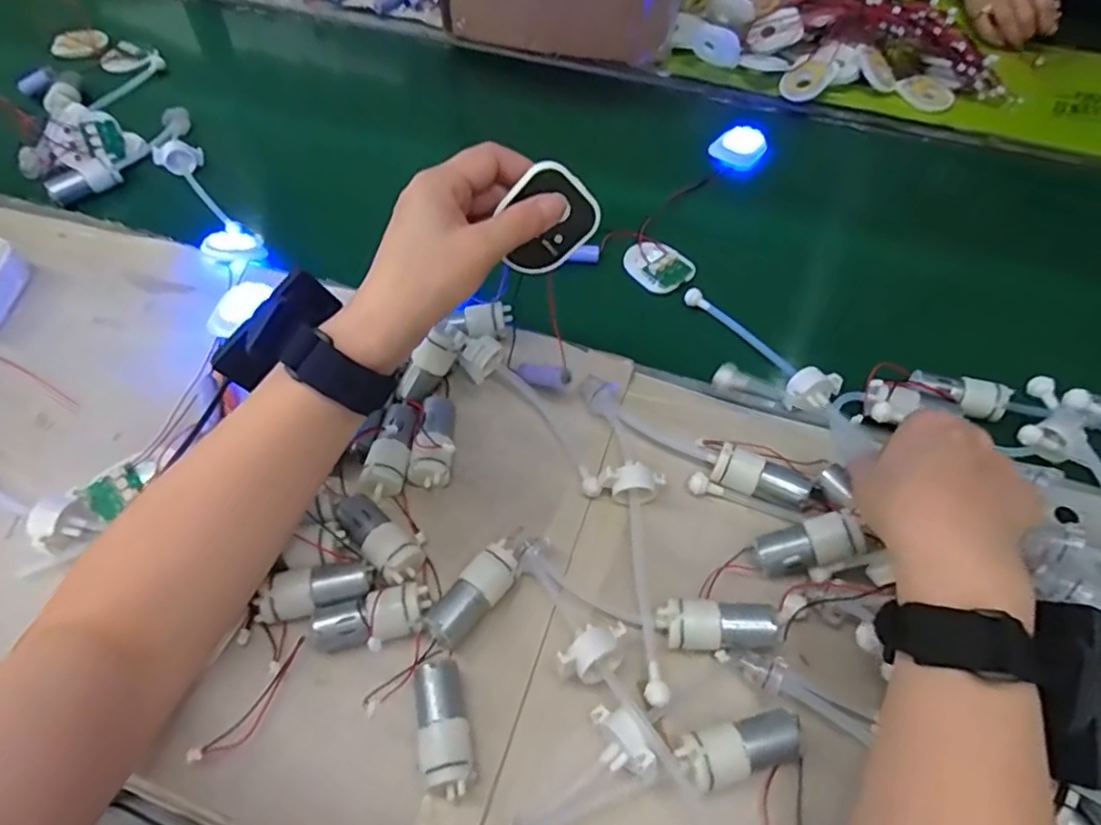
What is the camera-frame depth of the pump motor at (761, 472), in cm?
40.4
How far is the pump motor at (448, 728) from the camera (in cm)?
32.7
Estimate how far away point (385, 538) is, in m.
0.37
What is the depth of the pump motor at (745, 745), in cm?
32.2
